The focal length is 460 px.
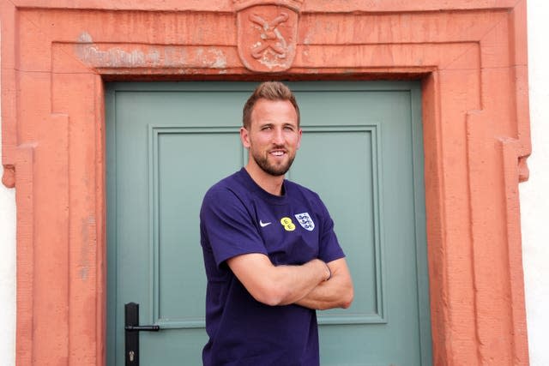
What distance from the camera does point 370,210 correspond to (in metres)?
2.69

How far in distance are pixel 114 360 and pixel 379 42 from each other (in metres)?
2.27

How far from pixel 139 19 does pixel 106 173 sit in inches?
33.3

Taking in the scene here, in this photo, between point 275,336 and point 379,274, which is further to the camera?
point 379,274

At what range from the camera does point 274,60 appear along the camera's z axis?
2455 millimetres

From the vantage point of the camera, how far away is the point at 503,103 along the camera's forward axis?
97.7 inches

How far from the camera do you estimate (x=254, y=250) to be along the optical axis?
1.77 m

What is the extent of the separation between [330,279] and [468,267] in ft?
2.89

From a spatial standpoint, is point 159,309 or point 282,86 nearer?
point 282,86

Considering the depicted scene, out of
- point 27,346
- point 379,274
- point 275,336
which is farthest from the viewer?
point 379,274

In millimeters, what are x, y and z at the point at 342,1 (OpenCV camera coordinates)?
(364, -969, 2463)

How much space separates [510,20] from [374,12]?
74 centimetres

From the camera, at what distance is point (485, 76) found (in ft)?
8.14

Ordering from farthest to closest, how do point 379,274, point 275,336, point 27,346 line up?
point 379,274, point 27,346, point 275,336

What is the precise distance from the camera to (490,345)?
240 cm

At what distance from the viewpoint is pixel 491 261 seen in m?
2.43

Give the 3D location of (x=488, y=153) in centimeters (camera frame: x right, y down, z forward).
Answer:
(114, -16, 246)

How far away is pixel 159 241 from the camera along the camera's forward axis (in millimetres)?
2598

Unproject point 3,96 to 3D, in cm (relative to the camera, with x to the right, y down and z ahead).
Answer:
(-135, -43, 231)

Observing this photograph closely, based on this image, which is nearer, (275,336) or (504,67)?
(275,336)

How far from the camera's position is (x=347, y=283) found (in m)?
2.06

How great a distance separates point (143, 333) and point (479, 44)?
244 cm

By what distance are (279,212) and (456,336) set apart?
4.05ft
